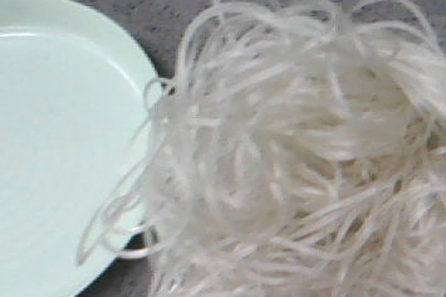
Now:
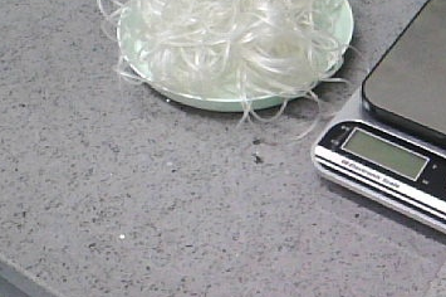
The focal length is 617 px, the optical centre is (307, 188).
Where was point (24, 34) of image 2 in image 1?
out of view
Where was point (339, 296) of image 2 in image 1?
out of view
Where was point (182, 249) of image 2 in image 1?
out of view
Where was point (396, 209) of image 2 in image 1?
out of view
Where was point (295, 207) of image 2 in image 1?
out of view
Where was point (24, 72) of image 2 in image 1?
out of view
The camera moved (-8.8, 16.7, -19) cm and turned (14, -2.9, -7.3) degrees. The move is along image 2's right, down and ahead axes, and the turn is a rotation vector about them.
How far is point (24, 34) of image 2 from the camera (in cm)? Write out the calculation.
Same point in image 1: out of view, so can't triangulate
Depth: about 50.6 cm
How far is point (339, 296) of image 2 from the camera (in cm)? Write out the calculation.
Same point in image 1: out of view, so can't triangulate
Depth: about 36.0 cm
